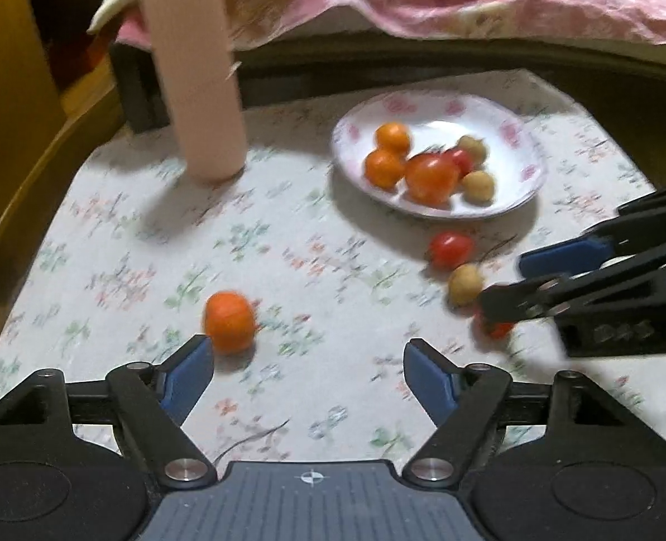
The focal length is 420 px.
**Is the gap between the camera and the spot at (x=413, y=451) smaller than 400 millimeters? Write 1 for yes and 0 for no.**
1

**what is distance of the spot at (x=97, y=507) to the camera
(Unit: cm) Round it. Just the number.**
5

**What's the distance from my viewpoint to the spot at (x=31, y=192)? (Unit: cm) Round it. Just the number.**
61

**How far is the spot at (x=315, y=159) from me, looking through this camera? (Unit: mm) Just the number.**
368

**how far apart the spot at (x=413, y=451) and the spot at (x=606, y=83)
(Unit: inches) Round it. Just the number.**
20

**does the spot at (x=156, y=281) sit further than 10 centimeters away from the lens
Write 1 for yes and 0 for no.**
1

